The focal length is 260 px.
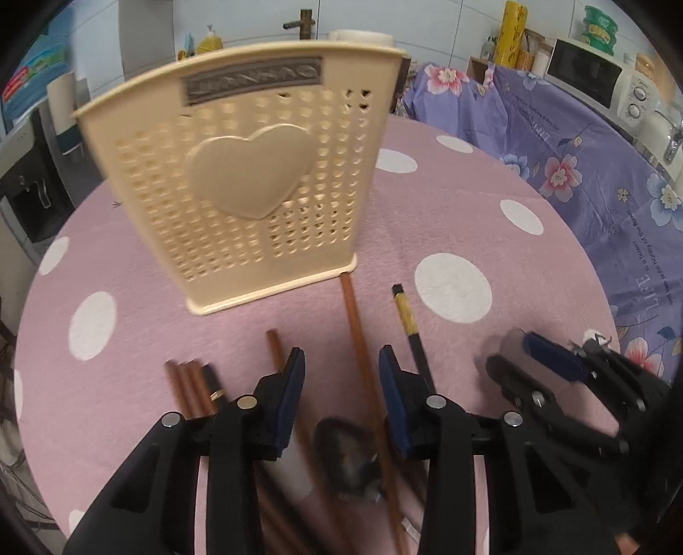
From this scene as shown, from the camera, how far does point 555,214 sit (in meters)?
0.301

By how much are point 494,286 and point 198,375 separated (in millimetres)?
241

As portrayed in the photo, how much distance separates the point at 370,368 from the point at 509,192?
0.333 metres

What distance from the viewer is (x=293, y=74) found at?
7.3 centimetres

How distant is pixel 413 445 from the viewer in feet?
0.208

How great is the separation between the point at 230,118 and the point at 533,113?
39.02 inches

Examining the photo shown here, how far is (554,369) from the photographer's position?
0.128 meters

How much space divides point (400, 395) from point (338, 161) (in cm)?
10.7

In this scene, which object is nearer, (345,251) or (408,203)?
(345,251)

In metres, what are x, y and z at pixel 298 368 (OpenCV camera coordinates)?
(-0.018, 0.033, 0.103)

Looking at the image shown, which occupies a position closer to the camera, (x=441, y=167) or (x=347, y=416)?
(x=347, y=416)

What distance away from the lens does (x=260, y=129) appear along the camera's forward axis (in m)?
0.088

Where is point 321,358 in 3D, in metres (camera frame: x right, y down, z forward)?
(-0.013, 0.045, 0.160)

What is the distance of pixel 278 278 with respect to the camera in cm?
17.6

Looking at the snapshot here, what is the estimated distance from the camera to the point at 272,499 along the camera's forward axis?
0.103 m

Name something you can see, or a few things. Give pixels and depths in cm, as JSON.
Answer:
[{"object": "long brown wooden chopstick", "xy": [363, 359], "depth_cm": 16.0}, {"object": "heart", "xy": [239, 188], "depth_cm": 10.7}]

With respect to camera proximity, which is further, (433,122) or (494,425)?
(433,122)

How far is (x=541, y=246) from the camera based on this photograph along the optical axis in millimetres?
248
